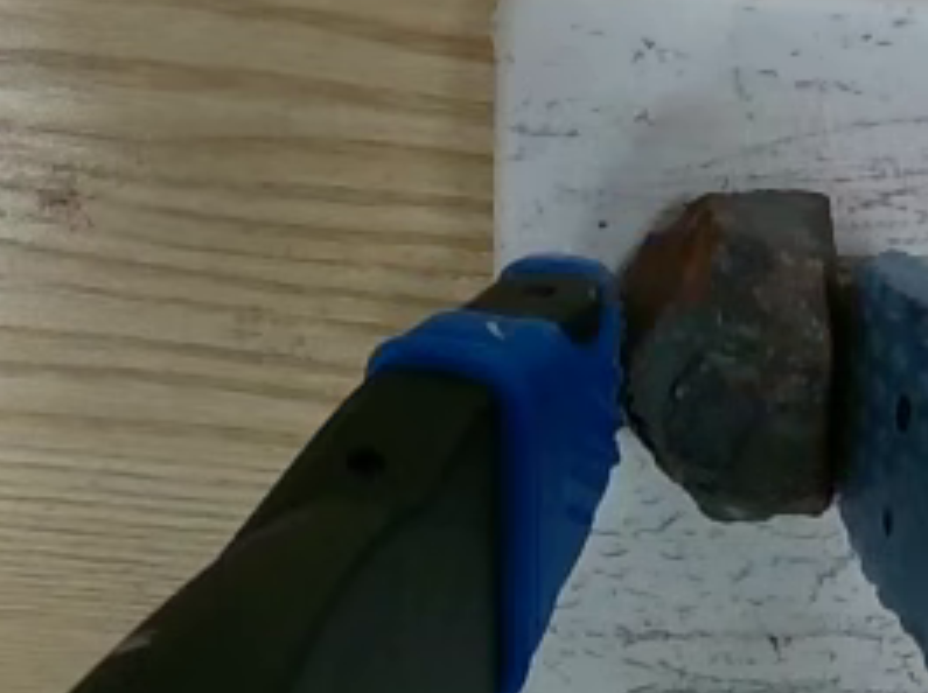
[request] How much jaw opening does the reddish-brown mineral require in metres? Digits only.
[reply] 0.020
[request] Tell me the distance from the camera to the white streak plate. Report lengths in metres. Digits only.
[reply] 0.139
